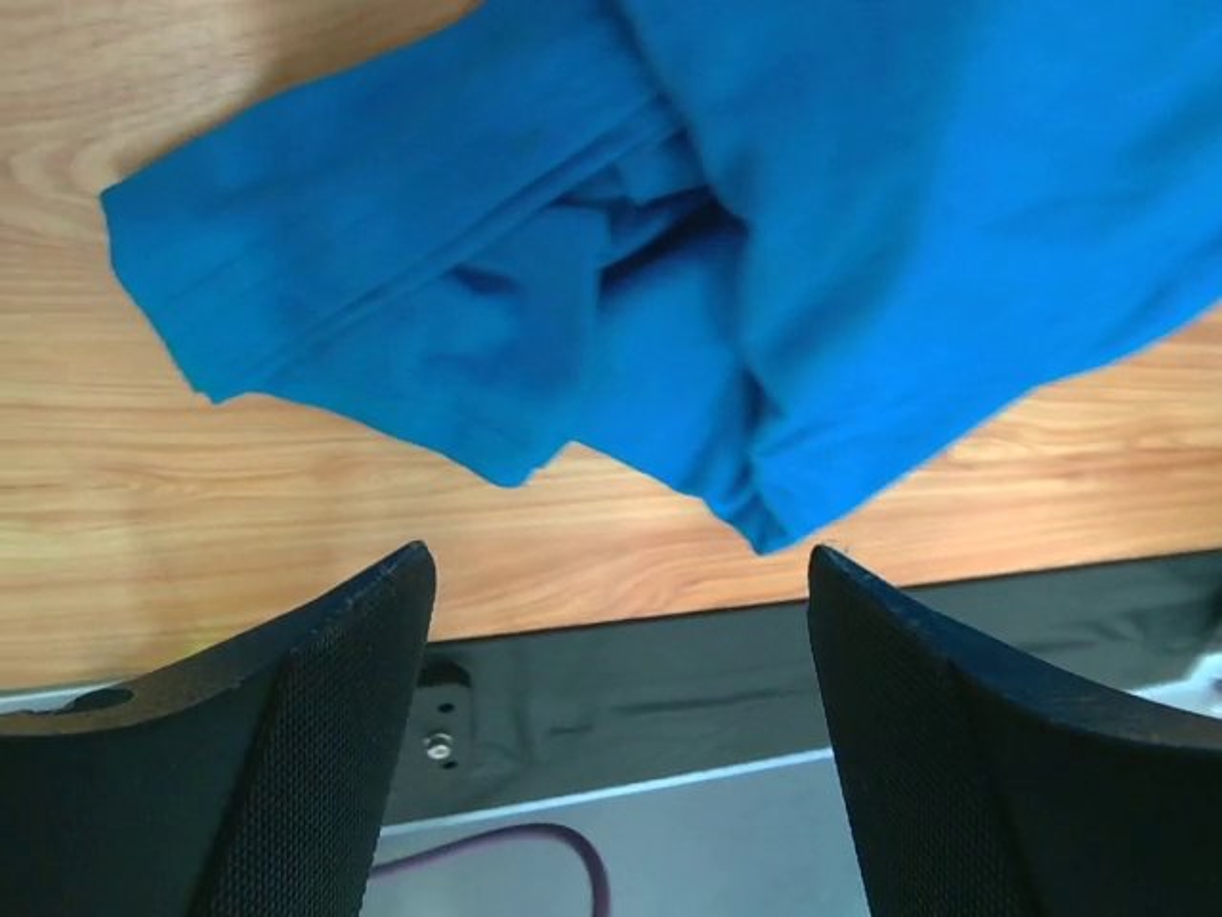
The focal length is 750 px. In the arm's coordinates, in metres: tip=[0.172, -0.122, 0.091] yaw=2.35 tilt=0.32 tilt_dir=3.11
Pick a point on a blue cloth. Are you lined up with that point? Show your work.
Blue cloth: pixel (745, 247)
Going straight down, the gripper lands at: (570, 422)
Offset right in the picture ≈ 0.039 m
Offset up in the picture ≈ 0.047 m
Picture right, in the arm's axes = (cos(yaw), sin(yaw)) = (cos(2.35), sin(2.35)) = (-0.703, 0.711)
Picture up, in the arm's axes = (-sin(yaw), cos(yaw)) = (-0.711, -0.703)
Move = offset right · picture right + offset up · picture up = 0.039 · (-0.703, 0.711) + 0.047 · (-0.711, -0.703) = (-0.061, -0.005) m
Target = tip + move = (0.172, -0.122) + (-0.061, -0.005) = (0.111, -0.127) m
Length of the move = √((-0.061)² + (-0.005)²) = 0.061 m
Lined up (within 0.02 m)? 0.061 ≥ 0.02, so no
